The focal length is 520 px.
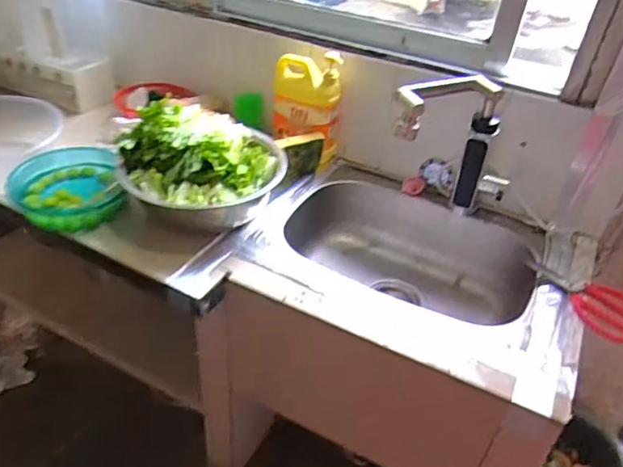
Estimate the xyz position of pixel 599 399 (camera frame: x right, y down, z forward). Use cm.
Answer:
(71.1, 41.1, 130.3)

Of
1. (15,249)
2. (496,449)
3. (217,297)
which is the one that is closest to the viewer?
(496,449)

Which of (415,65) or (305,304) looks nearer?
(305,304)

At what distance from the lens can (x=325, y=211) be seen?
4.030 ft

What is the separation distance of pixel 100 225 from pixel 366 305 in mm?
534

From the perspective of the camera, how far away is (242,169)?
101.1cm

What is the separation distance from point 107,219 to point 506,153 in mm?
807

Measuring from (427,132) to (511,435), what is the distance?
2.074ft

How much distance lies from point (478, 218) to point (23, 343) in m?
1.50

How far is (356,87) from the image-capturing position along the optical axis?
116.3cm

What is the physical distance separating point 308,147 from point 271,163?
14.7 centimetres

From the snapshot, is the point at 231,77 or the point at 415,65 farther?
the point at 231,77

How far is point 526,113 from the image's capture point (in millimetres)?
1008

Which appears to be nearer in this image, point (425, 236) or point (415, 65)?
point (415, 65)

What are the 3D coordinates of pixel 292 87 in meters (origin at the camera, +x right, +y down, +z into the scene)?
(-0.041, -0.320, 1.134)

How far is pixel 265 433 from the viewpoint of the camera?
1395 mm

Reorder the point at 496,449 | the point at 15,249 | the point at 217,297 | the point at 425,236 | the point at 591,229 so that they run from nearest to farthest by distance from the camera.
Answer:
1. the point at 496,449
2. the point at 217,297
3. the point at 591,229
4. the point at 425,236
5. the point at 15,249

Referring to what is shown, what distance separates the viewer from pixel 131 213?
102.4 centimetres

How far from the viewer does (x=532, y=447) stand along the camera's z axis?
76.2 cm

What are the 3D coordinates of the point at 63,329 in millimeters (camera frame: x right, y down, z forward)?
(-752, 290, 1545)

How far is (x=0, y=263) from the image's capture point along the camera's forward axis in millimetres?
1655

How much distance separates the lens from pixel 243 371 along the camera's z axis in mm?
1035

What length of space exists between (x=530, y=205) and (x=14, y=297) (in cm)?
153.1
